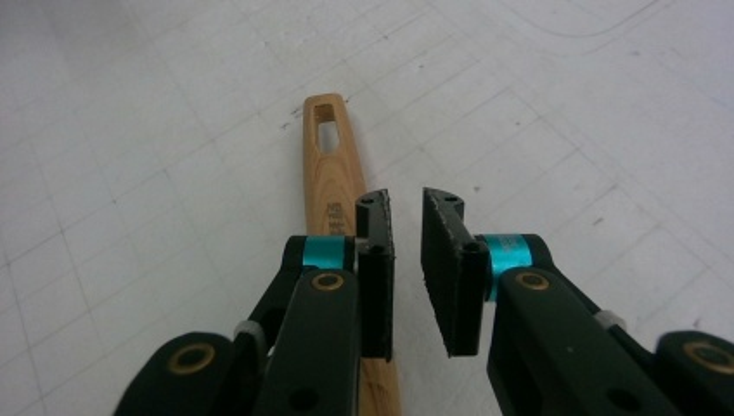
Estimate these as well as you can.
Seen from the camera, point (307, 104) lies at a depth of 15.1cm.
Seen from the camera, point (203, 234) lies at a depth of 15.0cm.
Seen from the camera, point (518, 59) lies at a depth of 16.9cm.
Seen from the camera, point (504, 250) lies at a depth of 7.5cm.
